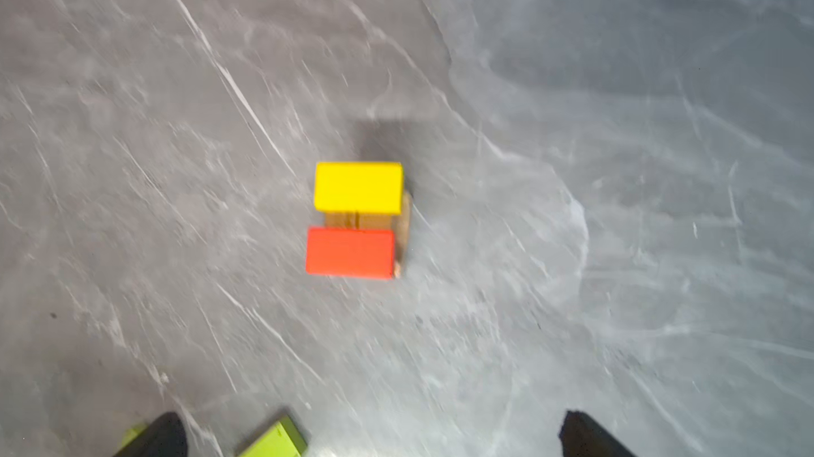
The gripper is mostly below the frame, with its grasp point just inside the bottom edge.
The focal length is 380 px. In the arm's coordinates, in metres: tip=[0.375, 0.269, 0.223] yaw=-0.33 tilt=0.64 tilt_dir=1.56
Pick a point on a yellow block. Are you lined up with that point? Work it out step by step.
Yellow block: at (356, 186)
Spot straight below the gripper: (430, 320)
Gap right in the image ~ -0.042 m
Gap up in the image ~ 0.090 m
Image right, in the arm's axes = (cos(yaw), sin(yaw)) = (cos(-0.33), sin(-0.33)) = (0.946, -0.324)
Image up, in the arm's axes = (-sin(yaw), cos(yaw)) = (0.324, 0.946)
Move = gap right * image right + gap up * image up = -0.042 * (0.946, -0.324) + 0.090 * (0.324, 0.946) = (-0.011, 0.099) m
New position = tip + move = (0.375, 0.269) + (-0.011, 0.099) = (0.364, 0.368) m
Distance to move = sqrt((-0.011)**2 + 0.099**2) = 0.100 m
Lined up (within 0.02 m)? 0.100 >= 0.02, so no
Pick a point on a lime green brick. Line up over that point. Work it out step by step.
Lime green brick: at (273, 455)
Spot straight below the gripper: (430, 320)
Gap right in the image ~ -0.123 m
Gap up in the image ~ -0.096 m
Image right, in the arm's axes = (cos(yaw), sin(yaw)) = (cos(-0.33), sin(-0.33)) = (0.946, -0.324)
Image up, in the arm's axes = (-sin(yaw), cos(yaw)) = (0.324, 0.946)
Move = gap right * image right + gap up * image up = -0.123 * (0.946, -0.324) + (-0.096) * (0.324, 0.946) = (-0.147, -0.051) m
New position = tip + move = (0.375, 0.269) + (-0.147, -0.051) = (0.228, 0.218) m
Distance to move = sqrt((-0.147)**2 + (-0.051)**2) = 0.156 m
Already lined up (within 0.02 m)? 0.156 >= 0.02, so no
